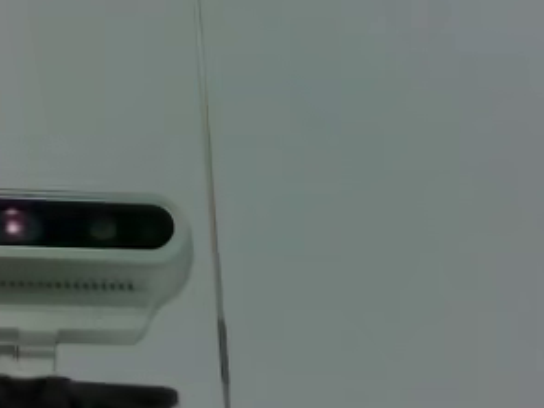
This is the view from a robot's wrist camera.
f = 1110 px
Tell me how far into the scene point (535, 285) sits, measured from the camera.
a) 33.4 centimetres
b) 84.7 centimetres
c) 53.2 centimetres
b) 84.7 centimetres
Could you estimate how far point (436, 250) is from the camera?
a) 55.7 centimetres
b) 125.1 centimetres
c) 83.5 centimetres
c) 83.5 centimetres
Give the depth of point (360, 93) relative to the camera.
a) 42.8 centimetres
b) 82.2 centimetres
b) 82.2 centimetres
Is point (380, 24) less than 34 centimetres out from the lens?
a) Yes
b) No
b) No
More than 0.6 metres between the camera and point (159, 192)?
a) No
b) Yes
b) Yes
